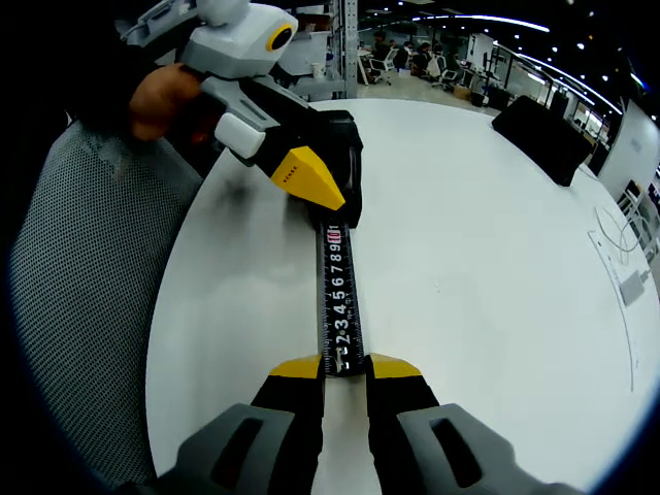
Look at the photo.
Q1. need distance the spot at pixel (x=241, y=153) to the spot at pixel (x=444, y=318)
a: 8.7 cm
b: 17.4 cm
A1. b

Q2. In the actual world, the spot at pixel (x=281, y=235) is how far from the spot at pixel (x=156, y=199)?
a: 36.8 cm
b: 18.0 cm
A2. b

Q3. The spot at pixel (x=156, y=199) or the spot at pixel (x=241, y=153), farther from camera?
a: the spot at pixel (x=156, y=199)
b: the spot at pixel (x=241, y=153)
A3. a

Q4. Distance of the spot at pixel (x=330, y=351) from the lens?
a: 7.1 cm
b: 11.4 cm
A4. b

Q5. I want to know how far the spot at pixel (x=375, y=295) is from the camera.
a: 3.4 cm
b: 31.1 cm
c: 14.9 cm
d: 7.1 cm
A5. c

